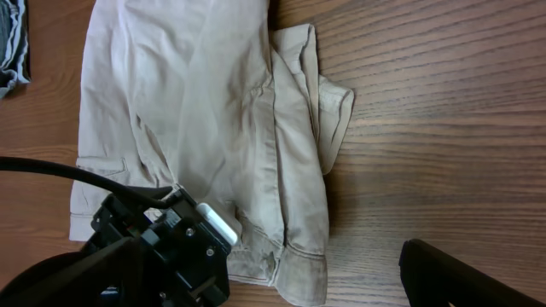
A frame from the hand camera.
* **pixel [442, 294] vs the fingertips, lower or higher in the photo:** lower
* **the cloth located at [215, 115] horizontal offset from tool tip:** left: 6.3 cm
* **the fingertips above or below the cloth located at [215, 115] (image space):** below
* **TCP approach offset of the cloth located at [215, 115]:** 22.5 cm
